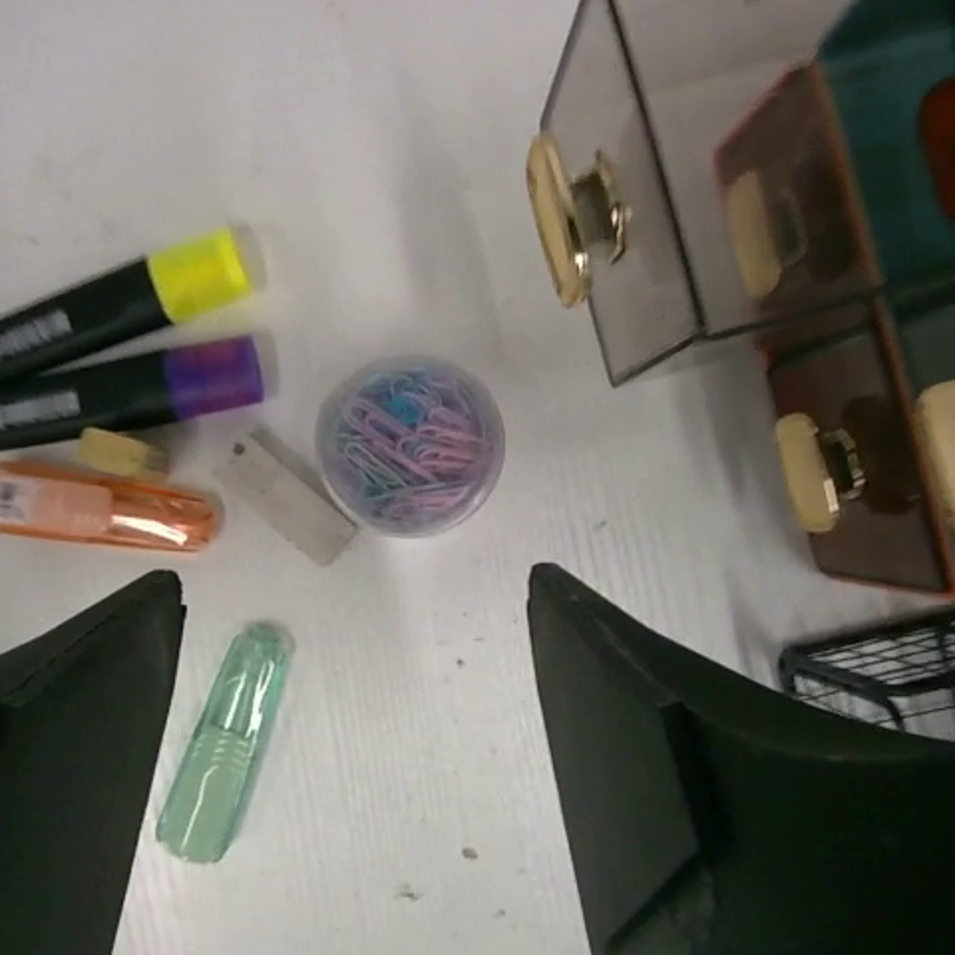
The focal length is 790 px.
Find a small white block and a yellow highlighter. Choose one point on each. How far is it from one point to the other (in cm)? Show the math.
Small white block: at (295, 500), depth: about 28.6 cm
Yellow highlighter: at (122, 307), depth: about 28.6 cm
Difference across the image: about 9.5 cm
Depth difference = 28.6 - 28.6 = 0.0 cm
Distance = sqrt(difference across the image^2 + depth difference^2) = sqrt(9.5^2 + 0.0^2) = 9.5 cm
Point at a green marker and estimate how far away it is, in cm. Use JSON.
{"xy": [223, 743], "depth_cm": 28.1}
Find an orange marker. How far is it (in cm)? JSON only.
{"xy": [102, 508], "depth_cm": 28.5}
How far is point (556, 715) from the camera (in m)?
0.128
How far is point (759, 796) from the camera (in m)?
0.059
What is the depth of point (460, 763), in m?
0.290
